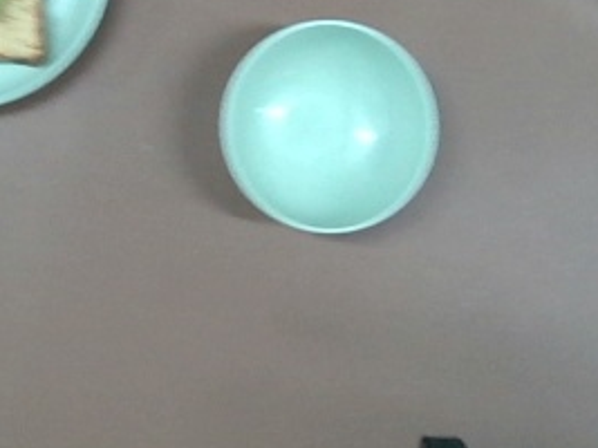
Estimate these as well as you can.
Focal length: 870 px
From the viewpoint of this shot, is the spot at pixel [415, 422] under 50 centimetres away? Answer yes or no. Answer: No.
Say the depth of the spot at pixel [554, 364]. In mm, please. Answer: Roughly 636 millimetres.
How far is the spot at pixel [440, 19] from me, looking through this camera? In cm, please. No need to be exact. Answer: Roughly 61 centimetres.
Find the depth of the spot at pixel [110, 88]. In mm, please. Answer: Roughly 580 millimetres.
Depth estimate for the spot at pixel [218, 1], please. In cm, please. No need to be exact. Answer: Roughly 59 centimetres.
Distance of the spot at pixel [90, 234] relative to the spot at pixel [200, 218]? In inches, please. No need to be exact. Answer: Roughly 3 inches.
